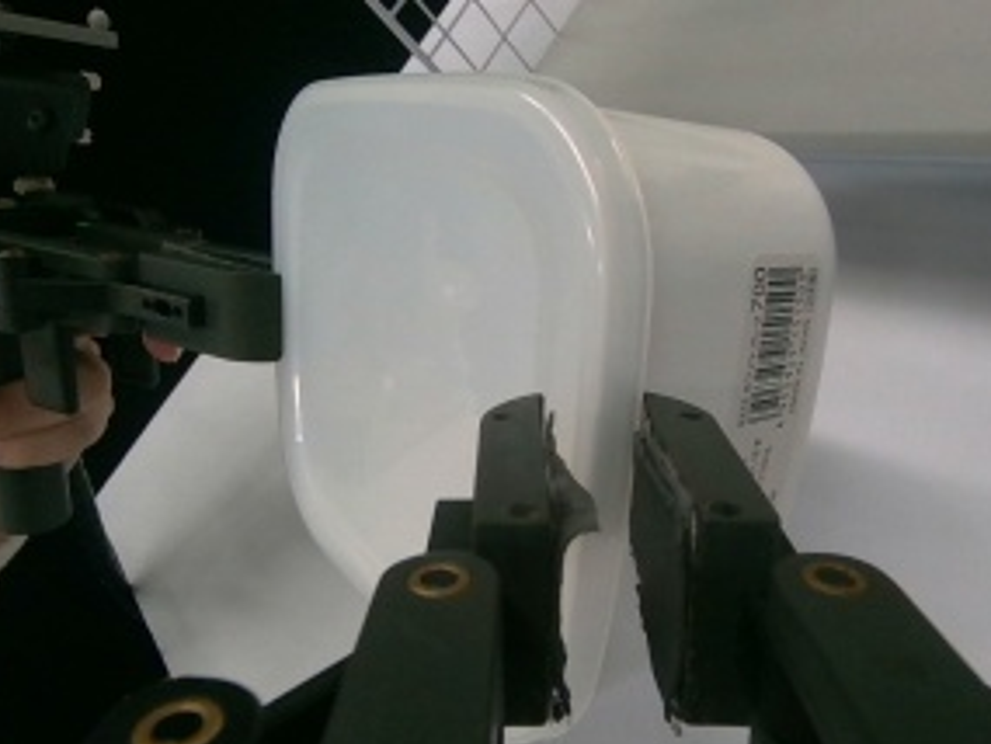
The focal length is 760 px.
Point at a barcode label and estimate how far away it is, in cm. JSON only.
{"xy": [780, 300], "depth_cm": 13.2}
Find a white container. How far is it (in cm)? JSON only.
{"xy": [495, 213], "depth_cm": 12.0}
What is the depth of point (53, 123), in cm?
22.4
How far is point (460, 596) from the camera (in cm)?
6.7
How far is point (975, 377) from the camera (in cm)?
19.0
